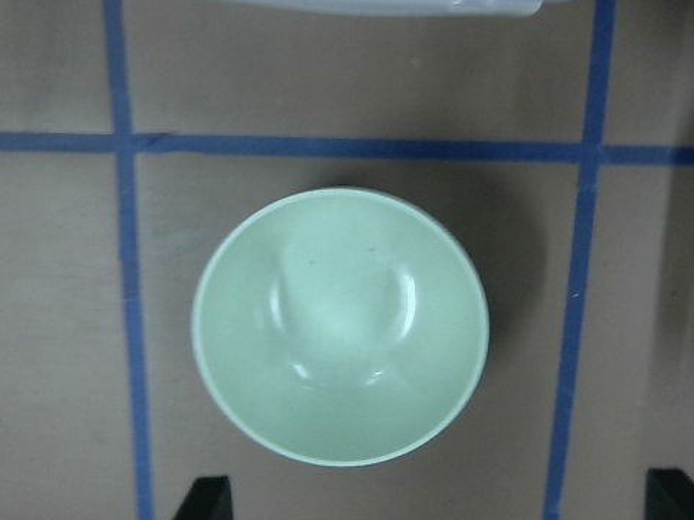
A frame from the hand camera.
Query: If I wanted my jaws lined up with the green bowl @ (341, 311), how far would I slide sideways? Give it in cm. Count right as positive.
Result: -3.6
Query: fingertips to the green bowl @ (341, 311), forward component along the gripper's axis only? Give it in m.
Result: 0.196
